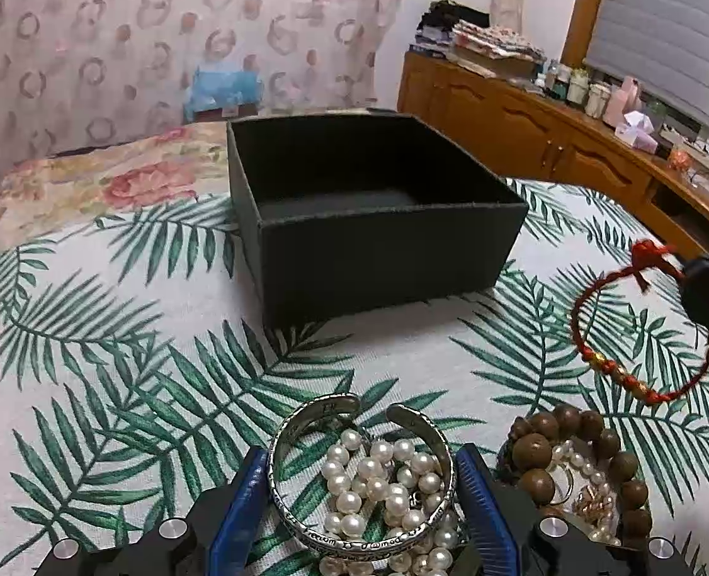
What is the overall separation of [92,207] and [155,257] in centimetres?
81.8

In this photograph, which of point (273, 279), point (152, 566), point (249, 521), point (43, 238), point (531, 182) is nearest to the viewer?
point (152, 566)

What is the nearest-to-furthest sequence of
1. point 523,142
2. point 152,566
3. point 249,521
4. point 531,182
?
1. point 152,566
2. point 249,521
3. point 531,182
4. point 523,142

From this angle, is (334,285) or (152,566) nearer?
(152,566)

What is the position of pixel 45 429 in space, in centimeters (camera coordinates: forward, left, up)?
(11.7, 13.2, -5.2)

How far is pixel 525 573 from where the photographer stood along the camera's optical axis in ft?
0.184

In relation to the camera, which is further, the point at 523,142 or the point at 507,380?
the point at 523,142

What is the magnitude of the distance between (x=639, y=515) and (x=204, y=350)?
0.659 ft

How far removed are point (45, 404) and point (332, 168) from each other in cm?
21.9

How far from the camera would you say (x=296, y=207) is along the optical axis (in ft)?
0.813

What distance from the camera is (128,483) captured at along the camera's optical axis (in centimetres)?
10.9

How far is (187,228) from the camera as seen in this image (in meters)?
0.224

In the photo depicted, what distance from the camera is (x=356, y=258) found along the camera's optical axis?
6.18 inches

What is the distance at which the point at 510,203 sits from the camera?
18.2 centimetres

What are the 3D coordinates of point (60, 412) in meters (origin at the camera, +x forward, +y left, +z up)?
(0.124, 0.127, -0.046)

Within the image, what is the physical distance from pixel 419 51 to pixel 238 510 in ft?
7.556

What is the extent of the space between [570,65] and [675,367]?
1.886 meters

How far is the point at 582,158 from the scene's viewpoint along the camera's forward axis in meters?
1.140

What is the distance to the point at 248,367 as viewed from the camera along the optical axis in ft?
0.507

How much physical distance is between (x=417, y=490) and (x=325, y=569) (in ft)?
0.135

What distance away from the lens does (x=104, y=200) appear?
81.6 cm

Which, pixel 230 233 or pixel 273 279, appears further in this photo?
pixel 230 233

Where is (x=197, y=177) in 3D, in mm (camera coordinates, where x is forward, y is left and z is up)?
(907, 395, 293)
